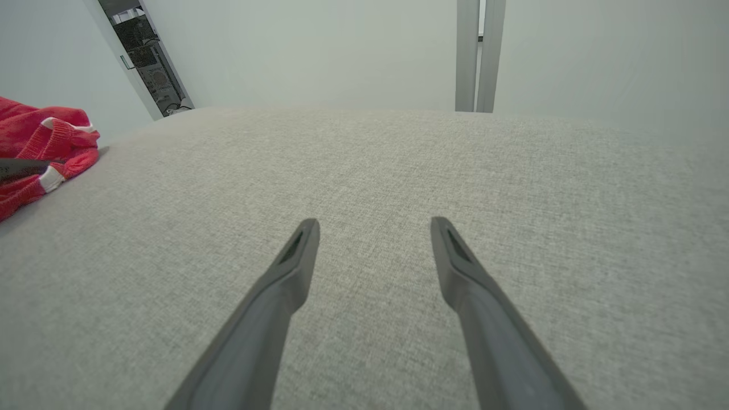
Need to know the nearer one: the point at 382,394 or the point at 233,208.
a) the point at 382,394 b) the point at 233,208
a)
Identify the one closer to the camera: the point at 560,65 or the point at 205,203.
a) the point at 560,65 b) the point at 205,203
b)
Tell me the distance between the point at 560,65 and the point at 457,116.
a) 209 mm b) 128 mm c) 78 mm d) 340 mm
d)
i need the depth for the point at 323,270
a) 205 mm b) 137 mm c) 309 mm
b)
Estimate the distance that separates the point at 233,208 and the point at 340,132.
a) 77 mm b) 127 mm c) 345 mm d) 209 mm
b)
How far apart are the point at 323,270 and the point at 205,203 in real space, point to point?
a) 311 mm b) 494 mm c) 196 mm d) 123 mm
d)
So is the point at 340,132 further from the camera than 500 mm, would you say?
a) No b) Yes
a)
